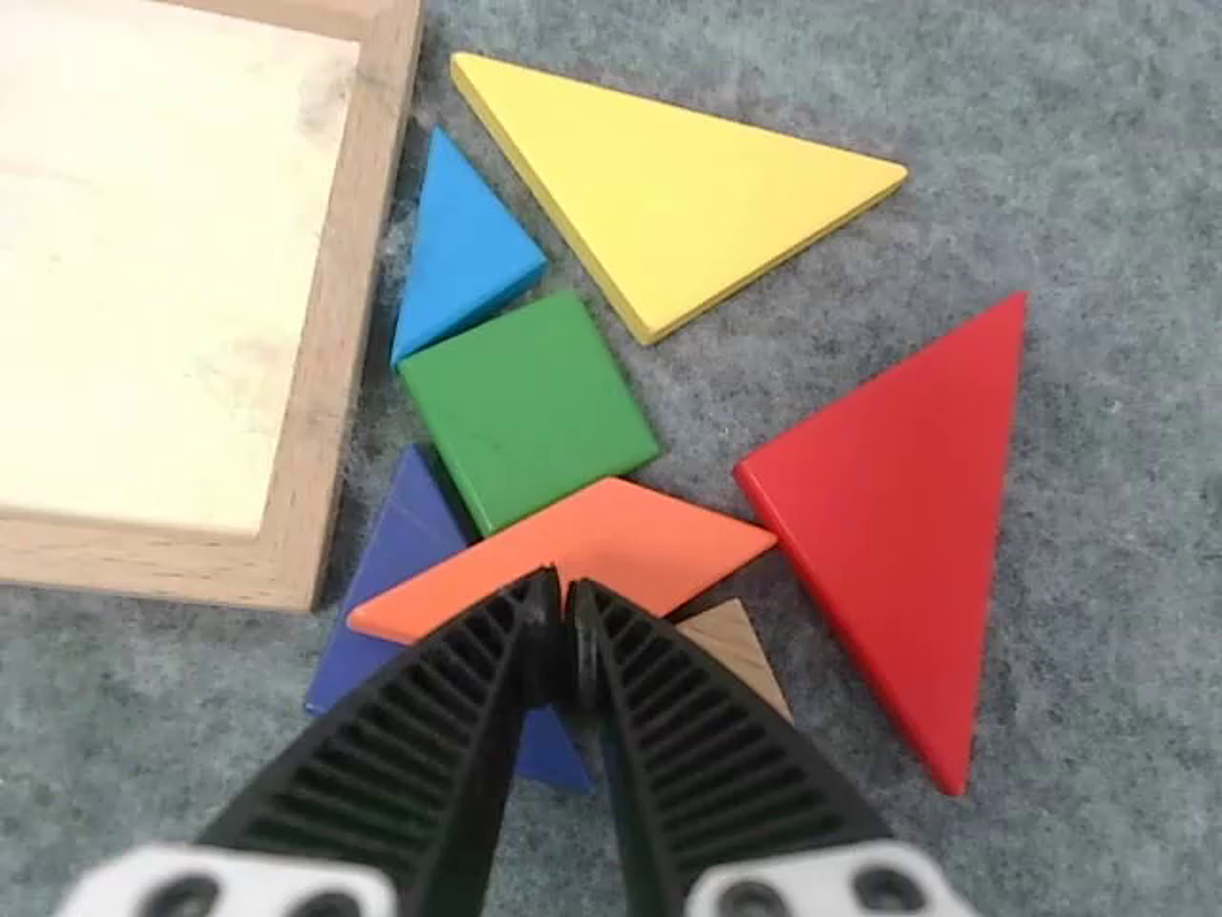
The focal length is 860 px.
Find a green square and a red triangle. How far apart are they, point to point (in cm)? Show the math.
Green square: at (527, 405), depth ≈ 14.7 cm
Red triangle: at (875, 495), depth ≈ 15.3 cm
Difference across the image ≈ 6.3 cm
Depth difference = 15.3 - 14.7 = 0.6 cm
Total distance = √(difference across the image² + depth difference²) = √(6.3² + 0.6²) = 6.3 cm
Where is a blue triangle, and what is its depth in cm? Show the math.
Location: (478, 258)
Edges: (412, 247), (542, 271)
Span in pixels = √((542 - 412)² + (271 - 247)²) = 132 px
Physical span ≈ 2.3 cm
Distance from the camera = focal length × physical span / span in pixels = 860 × 2.3 / 132 = 15.0 cm
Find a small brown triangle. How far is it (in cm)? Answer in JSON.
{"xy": [722, 631], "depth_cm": 14.1}
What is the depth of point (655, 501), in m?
0.145
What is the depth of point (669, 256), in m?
0.162
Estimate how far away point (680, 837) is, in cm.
8.1
